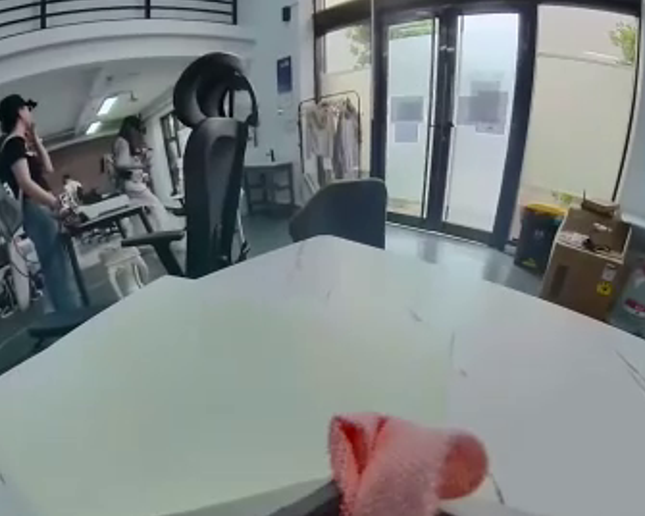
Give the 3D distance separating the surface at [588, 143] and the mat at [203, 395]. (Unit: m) 3.175 m
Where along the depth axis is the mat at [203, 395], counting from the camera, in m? 0.235 m
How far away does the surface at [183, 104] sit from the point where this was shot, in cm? 56.1 cm
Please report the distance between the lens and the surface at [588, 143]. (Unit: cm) 197.1 cm
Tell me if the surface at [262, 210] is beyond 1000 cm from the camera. no
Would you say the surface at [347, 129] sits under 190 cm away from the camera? no
